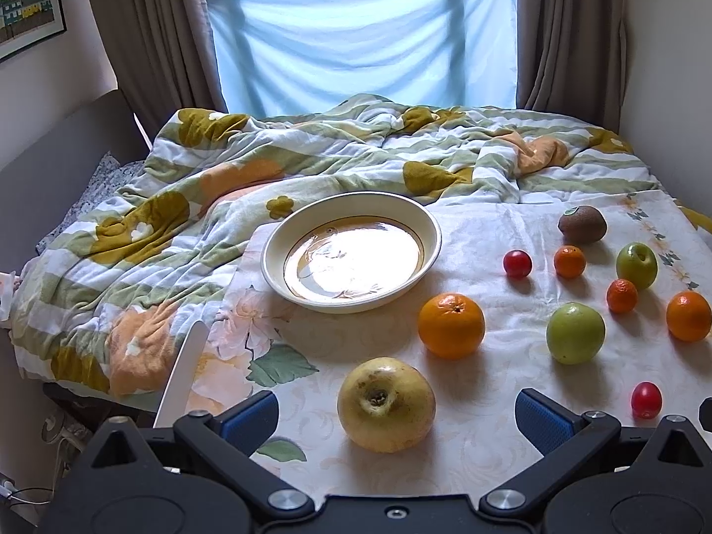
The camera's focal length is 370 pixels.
Question: In a depth map where nearer surfaces are rendered brighter, which of the kiwi or the small red fruit at (645,400) would appear darker?
a: the kiwi
b: the small red fruit
Answer: a

Question: An instruction says 'move ___ from the big orange at (450,319) to reach the kiwi' in the camera's view. Which word would make it wrong, right or left?
a: left
b: right
Answer: a

Question: Someone directly behind the camera, looking where it looks, wants to face the green apple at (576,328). Should they turn left or right?
a: right
b: left
Answer: a

Question: In a re-render with exponential distance fog, which would show stronger contrast, the small red fruit at (645,400) or the kiwi?
a: the small red fruit
b: the kiwi
Answer: a

Question: Does the small red fruit at (645,400) appear somewhere other than left of the photo's centre?
a: no
b: yes
Answer: b

Question: Scanning the image like a line of Arabic text, which would you come to first, the big orange at (450,319) or the kiwi?
a: the big orange
b: the kiwi
Answer: b

